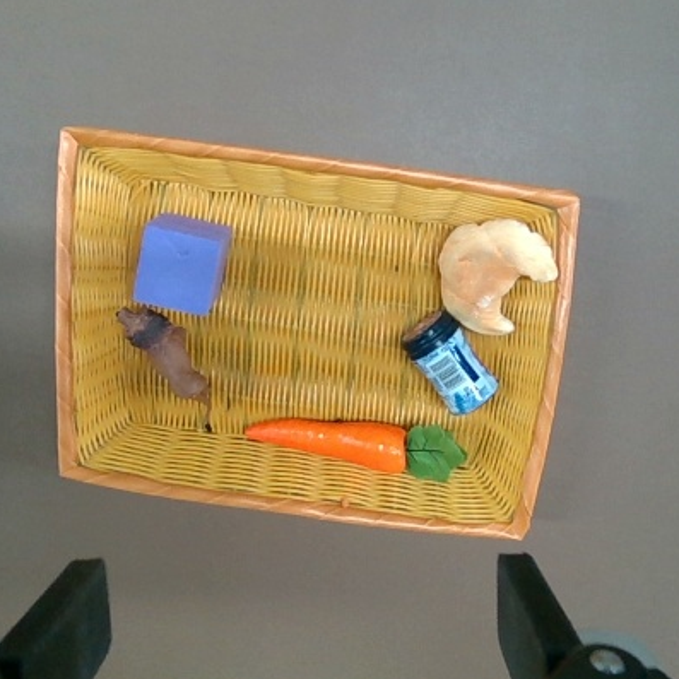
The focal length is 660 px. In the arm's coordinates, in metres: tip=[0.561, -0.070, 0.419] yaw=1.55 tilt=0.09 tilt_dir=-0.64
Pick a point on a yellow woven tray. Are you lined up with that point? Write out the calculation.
Yellow woven tray: pixel (336, 245)
Where the gripper would land: (357, 302)
Offset right in the image ≈ -0.017 m
Offset up in the image ≈ 0.049 m
Image right, in the arm's axes = (cos(yaw), sin(yaw)) = (cos(1.55), sin(1.55)) = (0.021, 1.000)
Image up, in the arm's axes = (-sin(yaw), cos(yaw)) = (-1.000, 0.021)
Move = offset right * image right + offset up * image up = -0.017 * (0.021, 1.000) + 0.049 * (-1.000, 0.021) = (-0.049, -0.016) m
Target = tip + move = (0.561, -0.070) + (-0.049, -0.016) = (0.512, -0.086) m
Distance to move = sqrt((-0.049)^2 + (-0.016)^2) = 0.052 m
Lined up (within 0.02 m)? 0.052 >= 0.02, so no
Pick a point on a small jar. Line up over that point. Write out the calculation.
Small jar: pixel (435, 342)
Where the gripper would land: (357, 302)
Offset right in the image ≈ 0.065 m
Offset up in the image ≈ -0.029 m
Image right, in the arm's axes = (cos(yaw), sin(yaw)) = (cos(1.55), sin(1.55)) = (0.021, 1.000)
Image up, in the arm's axes = (-sin(yaw), cos(yaw)) = (-1.000, 0.021)
Move = offset right * image right + offset up * image up = 0.065 * (0.021, 1.000) + (-0.029) * (-1.000, 0.021) = (0.030, 0.064) m
Target = tip + move = (0.561, -0.070) + (0.030, 0.064) = (0.591, -0.006) m
Distance to move = sqrt(0.030^2 + 0.064^2) = 0.071 m
Lined up before moving (within 0.02 m)? 0.071 >= 0.02, so no
